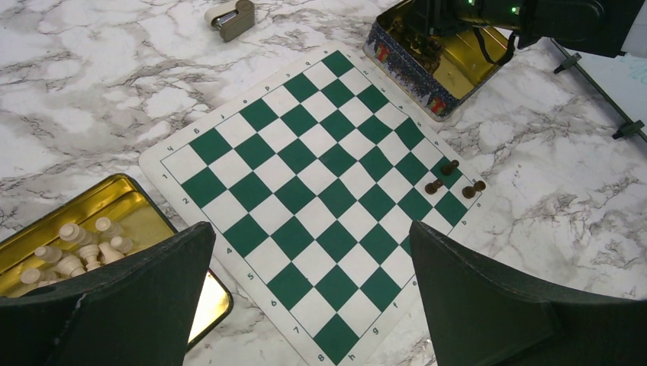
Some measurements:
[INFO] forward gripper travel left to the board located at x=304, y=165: 0.204 m.
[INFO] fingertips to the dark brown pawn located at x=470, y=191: 0.359 m.
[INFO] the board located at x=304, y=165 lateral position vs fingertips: 0.019 m to the left.
